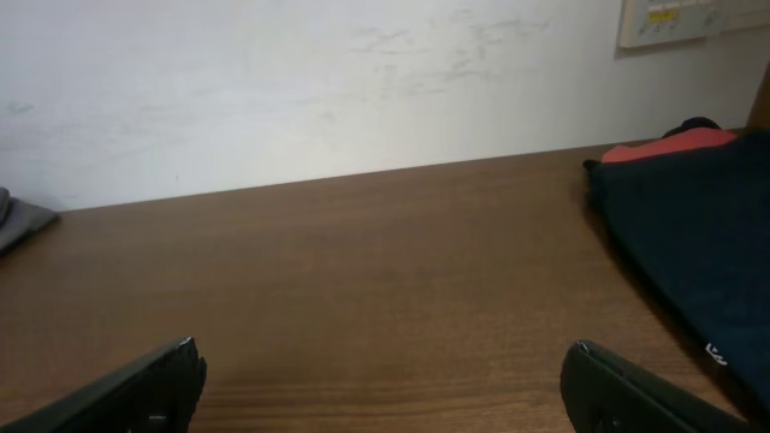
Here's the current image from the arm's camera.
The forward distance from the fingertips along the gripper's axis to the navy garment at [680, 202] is two hundred eighty-six millimetres.
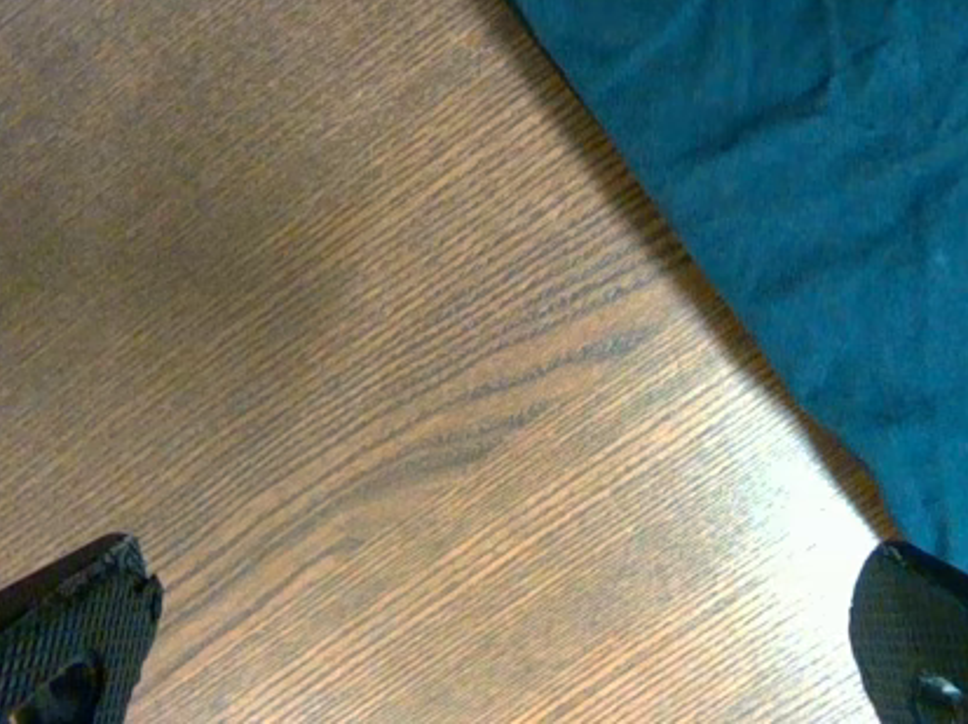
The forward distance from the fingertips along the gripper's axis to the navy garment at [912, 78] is one hundred twenty millimetres.
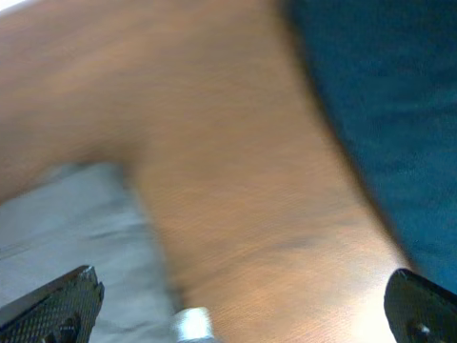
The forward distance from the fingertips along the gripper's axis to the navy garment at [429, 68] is two hundred fifty-nine millimetres.
